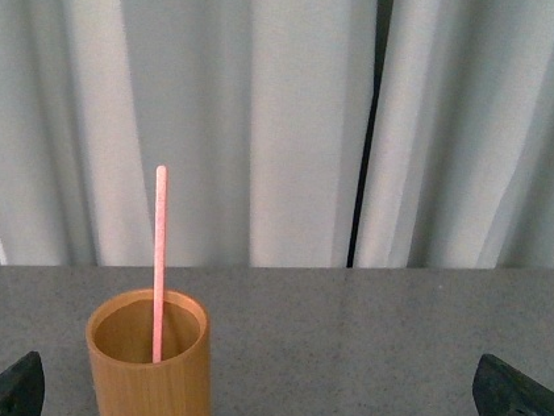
Suppose the chopstick seen at (158, 263) and a cup placed at the exact middle of the image trade positions. Which way does the chopstick seen at (158, 263) travel, right or left?
right
On a centred gripper, which side is a bumper pad against the chopstick seen at (158, 263) least needed, left or right?
right
